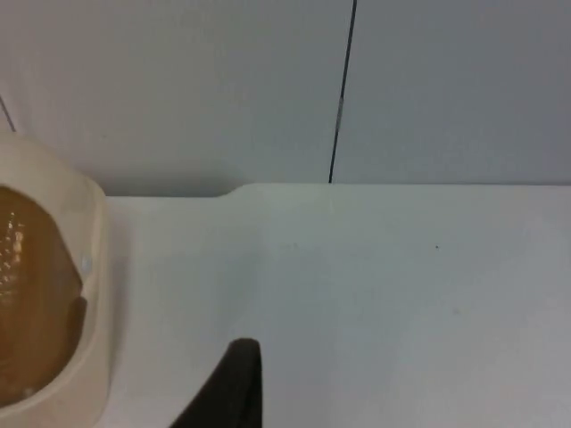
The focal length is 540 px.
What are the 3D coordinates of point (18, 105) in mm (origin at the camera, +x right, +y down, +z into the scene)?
(-310, -145, 639)

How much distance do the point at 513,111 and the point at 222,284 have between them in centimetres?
39.8

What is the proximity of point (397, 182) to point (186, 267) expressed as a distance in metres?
0.31

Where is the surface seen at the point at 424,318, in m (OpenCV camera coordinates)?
(0.155, 0.099, 0.606)

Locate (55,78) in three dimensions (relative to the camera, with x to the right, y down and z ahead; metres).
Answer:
(-0.254, -0.168, 0.609)

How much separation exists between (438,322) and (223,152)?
13.20 inches

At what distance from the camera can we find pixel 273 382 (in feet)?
1.81

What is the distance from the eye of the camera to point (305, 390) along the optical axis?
547 mm

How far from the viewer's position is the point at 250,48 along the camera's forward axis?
0.58 metres

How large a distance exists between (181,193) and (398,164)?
0.30m

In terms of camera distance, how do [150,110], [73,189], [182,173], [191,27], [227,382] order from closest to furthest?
[227,382] < [73,189] < [191,27] < [150,110] < [182,173]

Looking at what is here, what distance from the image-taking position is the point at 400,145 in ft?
2.27

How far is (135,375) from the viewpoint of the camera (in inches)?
21.71

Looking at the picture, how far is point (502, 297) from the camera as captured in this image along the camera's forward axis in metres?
0.63

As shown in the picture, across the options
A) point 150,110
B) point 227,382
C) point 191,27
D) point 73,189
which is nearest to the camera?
point 227,382

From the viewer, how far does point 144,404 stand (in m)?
0.53

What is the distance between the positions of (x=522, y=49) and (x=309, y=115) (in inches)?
9.37

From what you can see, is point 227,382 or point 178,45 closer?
point 227,382

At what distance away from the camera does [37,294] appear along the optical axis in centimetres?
40.8

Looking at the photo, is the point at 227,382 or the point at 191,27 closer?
the point at 227,382

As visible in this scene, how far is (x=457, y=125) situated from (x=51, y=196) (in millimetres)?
466

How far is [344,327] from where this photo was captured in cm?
59.5
